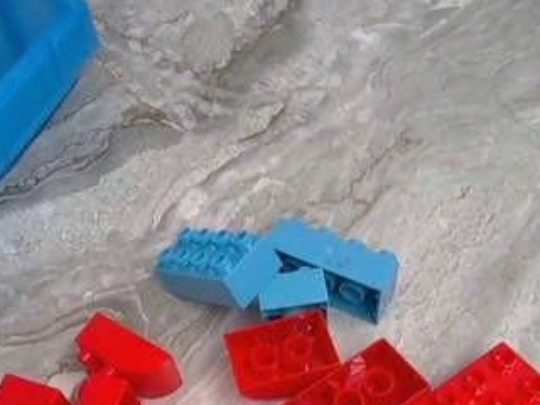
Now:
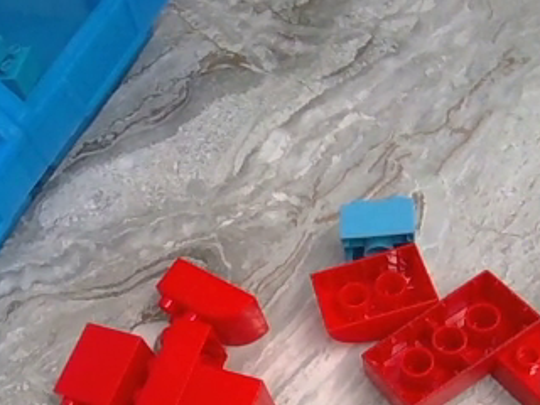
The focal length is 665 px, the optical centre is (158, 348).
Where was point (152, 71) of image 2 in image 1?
[75, 120]
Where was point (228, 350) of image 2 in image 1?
[143, 402]
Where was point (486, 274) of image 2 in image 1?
[383, 341]
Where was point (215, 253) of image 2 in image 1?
[132, 306]
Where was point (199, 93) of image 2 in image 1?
[121, 145]
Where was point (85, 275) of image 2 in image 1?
[3, 321]
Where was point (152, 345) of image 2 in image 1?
[70, 397]
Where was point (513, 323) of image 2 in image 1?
[405, 388]
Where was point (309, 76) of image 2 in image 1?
[226, 138]
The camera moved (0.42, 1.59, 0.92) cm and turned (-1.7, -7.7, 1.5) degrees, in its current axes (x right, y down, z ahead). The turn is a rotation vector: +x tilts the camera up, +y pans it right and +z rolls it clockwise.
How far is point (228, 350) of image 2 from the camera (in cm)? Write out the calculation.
In image 1: (143, 402)
Lens distortion: small
Corrected for the turn = (143, 402) rotated by (1.7, 7.7, -1.5) degrees = (234, 382)
Parallax in y = 382 - 350 = 32 px
Pixels from centre = 382 - 348 = 34 px
Depth = (focal length × move down - pixels from centre × move ahead) / parallax = (665 × 1.59 - 34 × 0.92) / 32 = (1057.35 - 31.28) / 32 = 1026.07 / 32 = 32.1 cm
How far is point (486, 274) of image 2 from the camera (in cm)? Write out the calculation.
In image 1: (383, 341)
Lens distortion: small
Corrected for the turn = (383, 341) rotated by (1.7, 7.7, -1.5) degrees = (488, 313)
Parallax in y = 313 - 274 = 39 px
Pixels from centre = 313 - 348 = -35 px
Depth = (focal length × move down - pixels from centre × move ahead) / parallax = (665 × 1.59 - (-35) × 0.92) / 39 = (1057.35 - (-32.2)) / 39 = 1089.55 / 39 = 27.9 cm
